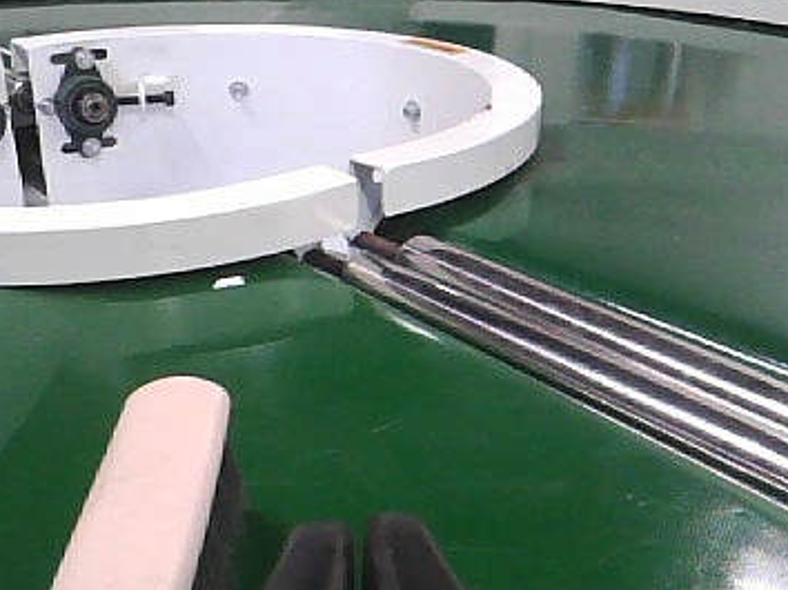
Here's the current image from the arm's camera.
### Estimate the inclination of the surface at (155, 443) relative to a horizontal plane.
4 deg

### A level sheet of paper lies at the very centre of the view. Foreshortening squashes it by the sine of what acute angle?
23 deg

